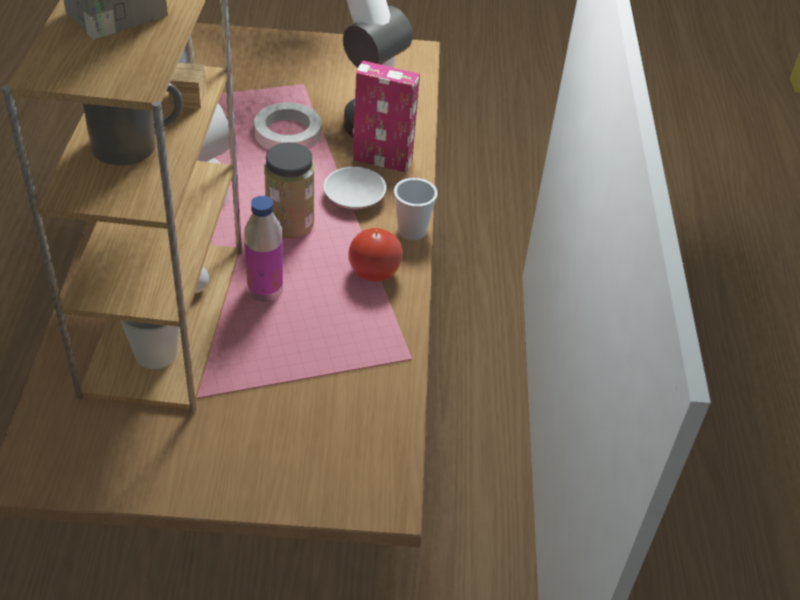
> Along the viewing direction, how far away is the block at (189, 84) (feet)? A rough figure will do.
It's roughly 4 feet from the lens.
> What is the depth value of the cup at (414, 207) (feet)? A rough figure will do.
Estimated at 5 feet.
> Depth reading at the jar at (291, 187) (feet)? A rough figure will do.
About 5 feet.
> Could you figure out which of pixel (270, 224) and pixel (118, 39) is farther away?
Pixel (270, 224), I'd say.
